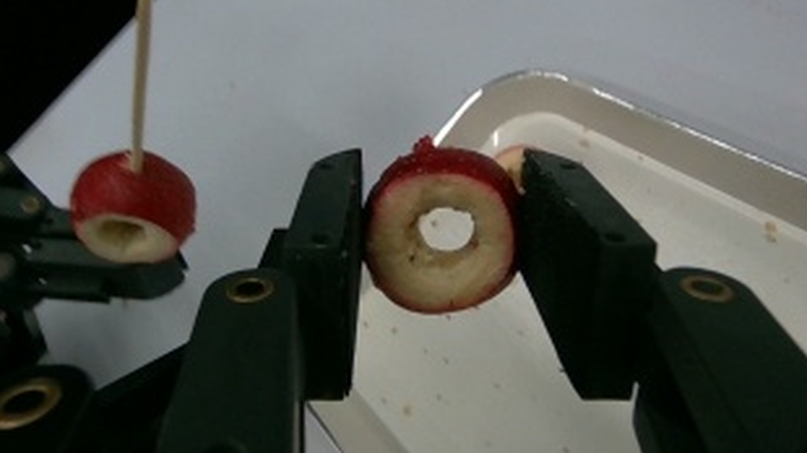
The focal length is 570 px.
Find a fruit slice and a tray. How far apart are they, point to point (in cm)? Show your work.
Fruit slice: pixel (443, 193), depth ≈ 9.4 cm
Tray: pixel (464, 402), depth ≈ 18.7 cm
Gap in the image plane ≈ 7.6 cm
Depth gap = 18.7 - 9.4 = 9.3 cm
Distance = √(gap in the image plane² + depth gap²) = √(7.6² + 9.3²) = 12.0 cm
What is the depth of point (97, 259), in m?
0.16
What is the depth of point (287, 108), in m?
0.31
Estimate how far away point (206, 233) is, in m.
0.29
